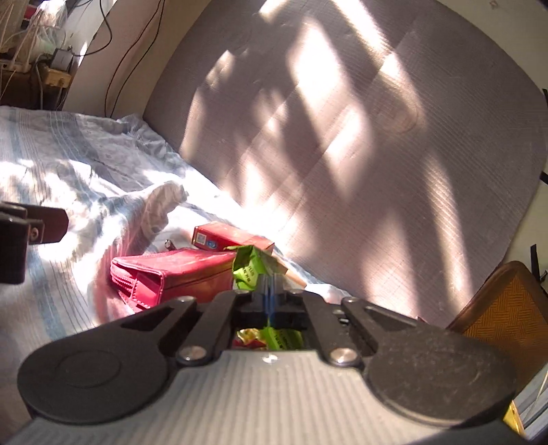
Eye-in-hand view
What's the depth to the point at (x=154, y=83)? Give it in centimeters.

47.7 cm.

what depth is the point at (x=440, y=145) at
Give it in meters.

0.310 m.

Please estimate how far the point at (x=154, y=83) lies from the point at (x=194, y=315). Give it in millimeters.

570 mm.

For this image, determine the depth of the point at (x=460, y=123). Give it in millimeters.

291 mm.

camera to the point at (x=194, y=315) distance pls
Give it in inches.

3.2 in.

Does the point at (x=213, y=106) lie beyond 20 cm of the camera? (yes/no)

Yes.

